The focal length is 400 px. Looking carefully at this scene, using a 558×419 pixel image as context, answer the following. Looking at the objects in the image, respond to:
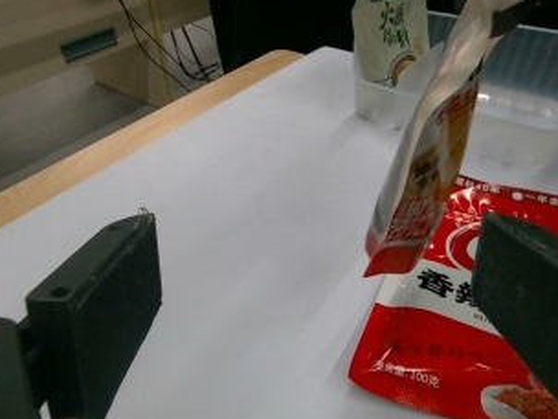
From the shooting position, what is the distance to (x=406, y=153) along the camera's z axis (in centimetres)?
16.6

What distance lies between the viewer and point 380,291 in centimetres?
29.3

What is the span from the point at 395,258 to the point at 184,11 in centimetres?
169.9

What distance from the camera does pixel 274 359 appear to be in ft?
0.852

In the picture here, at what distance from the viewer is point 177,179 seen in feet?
1.329

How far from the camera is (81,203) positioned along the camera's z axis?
38.2 centimetres

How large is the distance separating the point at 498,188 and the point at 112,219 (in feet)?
1.141

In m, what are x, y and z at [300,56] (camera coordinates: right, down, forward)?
(0.036, -0.262, 0.682)

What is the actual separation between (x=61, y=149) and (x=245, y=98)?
131.2 centimetres

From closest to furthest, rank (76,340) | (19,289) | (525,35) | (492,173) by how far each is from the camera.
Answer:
(76,340), (19,289), (492,173), (525,35)

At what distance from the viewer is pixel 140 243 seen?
8.6cm

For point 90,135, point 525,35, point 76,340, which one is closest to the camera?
point 76,340

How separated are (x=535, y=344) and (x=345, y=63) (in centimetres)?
58.2

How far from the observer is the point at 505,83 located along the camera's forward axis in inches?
19.61

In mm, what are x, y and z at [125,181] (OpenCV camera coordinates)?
(-157, -29, 406)

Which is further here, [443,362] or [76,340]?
[443,362]

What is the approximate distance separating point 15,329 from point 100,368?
0.016 meters

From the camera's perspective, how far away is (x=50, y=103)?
1.842 meters

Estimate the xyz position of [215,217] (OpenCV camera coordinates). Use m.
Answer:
(-0.058, 0.008, 0.362)

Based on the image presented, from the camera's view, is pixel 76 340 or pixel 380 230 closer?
pixel 76 340

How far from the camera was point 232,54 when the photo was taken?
149.1 cm

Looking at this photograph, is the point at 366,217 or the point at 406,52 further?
the point at 406,52

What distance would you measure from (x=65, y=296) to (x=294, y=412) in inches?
8.18
